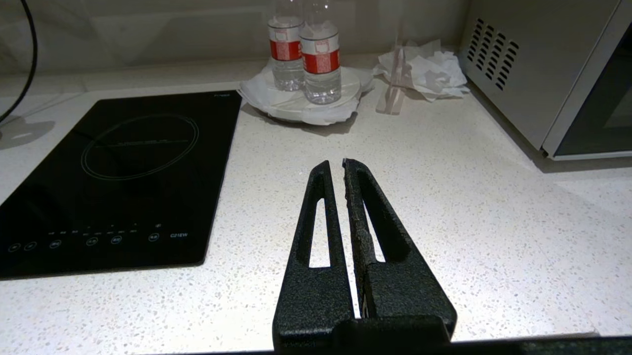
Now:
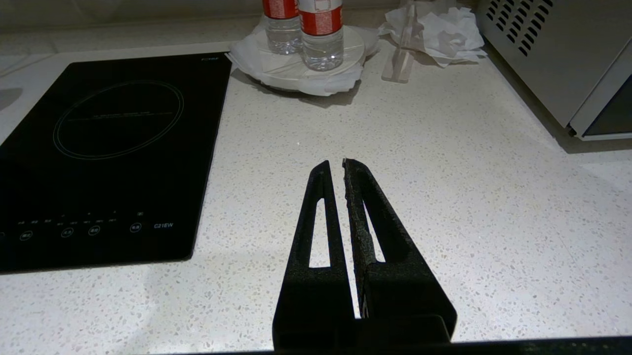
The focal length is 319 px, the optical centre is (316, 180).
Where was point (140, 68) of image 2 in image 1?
[160, 104]
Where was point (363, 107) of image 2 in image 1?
[359, 135]
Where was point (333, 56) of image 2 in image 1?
[331, 91]
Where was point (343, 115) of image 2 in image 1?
[341, 142]
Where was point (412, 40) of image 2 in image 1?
[402, 78]
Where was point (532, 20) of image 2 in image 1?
[504, 61]
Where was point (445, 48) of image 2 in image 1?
[431, 85]
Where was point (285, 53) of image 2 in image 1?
[289, 90]
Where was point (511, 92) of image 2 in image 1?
[492, 122]
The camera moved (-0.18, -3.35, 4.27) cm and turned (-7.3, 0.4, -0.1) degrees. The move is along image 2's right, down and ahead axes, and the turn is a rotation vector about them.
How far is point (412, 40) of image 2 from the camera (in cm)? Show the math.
In image 1: (402, 78)
Lens distortion: small
With the camera's turn undone = (402, 78) rotated by (7.3, -0.4, 0.1) degrees = (404, 31)
Shift in y = 31 - 40 = -9 px, too small to triangulate
Depth by eye ≈ 53.6 cm
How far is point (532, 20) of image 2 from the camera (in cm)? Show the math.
In image 1: (504, 61)
Lens distortion: small
With the camera's turn undone = (504, 61) rotated by (7.3, -0.4, 0.1) degrees = (512, 13)
Shift in x = 512 - 532 = -20 px
Pixels from centre = 512 - 316 = 196 px
Depth = (focal length × move right - pixels from centre × move ahead) / shift = (319 × (-0.18) - 196 × 4.27) / (-20) = (-57.42 - 836.92) / (-20) = -894.34 / (-20) = 44.7 cm
